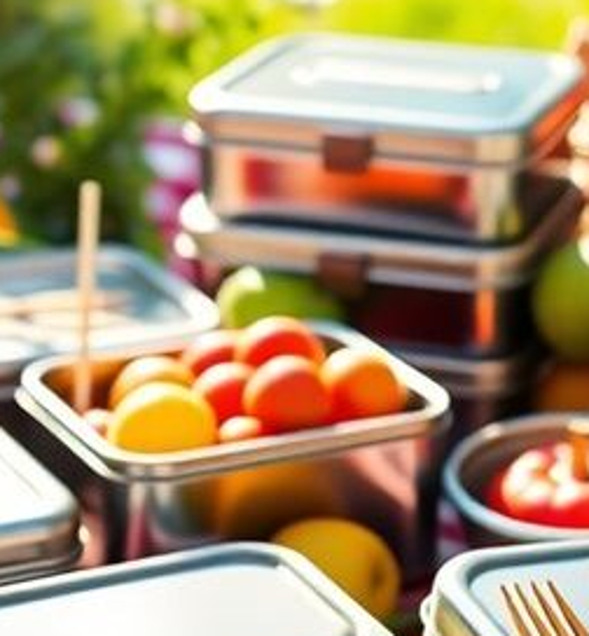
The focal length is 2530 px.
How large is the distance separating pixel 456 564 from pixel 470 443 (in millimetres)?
400

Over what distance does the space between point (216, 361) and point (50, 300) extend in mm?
255

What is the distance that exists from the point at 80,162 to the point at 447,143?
79 cm

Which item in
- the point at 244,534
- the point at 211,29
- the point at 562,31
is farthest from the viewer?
the point at 562,31

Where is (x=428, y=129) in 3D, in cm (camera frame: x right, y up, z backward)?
(12, 17, -230)

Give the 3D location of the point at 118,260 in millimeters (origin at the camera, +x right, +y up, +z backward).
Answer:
(-172, 56, -2471)

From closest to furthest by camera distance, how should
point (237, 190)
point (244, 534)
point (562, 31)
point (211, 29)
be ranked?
point (244, 534) < point (237, 190) < point (211, 29) < point (562, 31)

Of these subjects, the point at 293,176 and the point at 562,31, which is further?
the point at 562,31

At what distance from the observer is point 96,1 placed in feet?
16.4

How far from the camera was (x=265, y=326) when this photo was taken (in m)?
2.15

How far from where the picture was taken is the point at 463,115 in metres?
2.34

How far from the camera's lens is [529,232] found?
236 cm

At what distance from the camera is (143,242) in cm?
301

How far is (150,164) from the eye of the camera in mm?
3127

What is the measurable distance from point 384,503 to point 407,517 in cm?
3

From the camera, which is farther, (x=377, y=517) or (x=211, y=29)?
(x=211, y=29)

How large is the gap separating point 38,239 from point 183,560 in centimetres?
112

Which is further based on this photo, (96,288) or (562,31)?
(562,31)

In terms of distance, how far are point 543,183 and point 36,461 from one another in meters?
0.66

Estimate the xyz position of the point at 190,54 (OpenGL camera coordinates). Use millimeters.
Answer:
(-122, 309, -2975)

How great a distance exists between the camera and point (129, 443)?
2.01 metres

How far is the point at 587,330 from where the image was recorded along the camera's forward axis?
2.33m

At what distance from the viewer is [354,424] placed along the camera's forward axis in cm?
206
